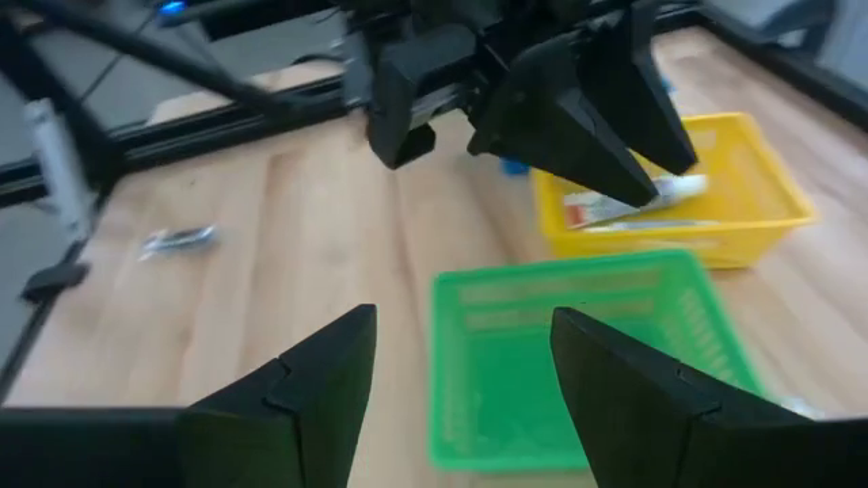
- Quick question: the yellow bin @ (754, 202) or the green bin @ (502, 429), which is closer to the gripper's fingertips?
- the green bin
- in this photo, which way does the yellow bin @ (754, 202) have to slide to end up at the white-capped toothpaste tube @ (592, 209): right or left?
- left
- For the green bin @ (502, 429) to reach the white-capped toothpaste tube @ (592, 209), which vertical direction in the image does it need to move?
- up
